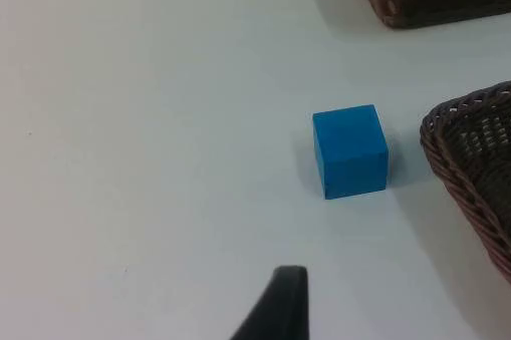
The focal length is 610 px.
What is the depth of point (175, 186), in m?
0.49
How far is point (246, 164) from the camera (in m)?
0.50
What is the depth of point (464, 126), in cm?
45.0
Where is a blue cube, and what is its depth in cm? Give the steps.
Location: (348, 150)
Edge pixels: (344, 108), (358, 194)
Size in pixels = √((358 - 344)² + (194 - 108)²) = 87 px
Actual size ≈ 6.8 cm
Depth = focal length · actual size / size in pixels = 610 · 6.8 / 87 = 47.7 cm
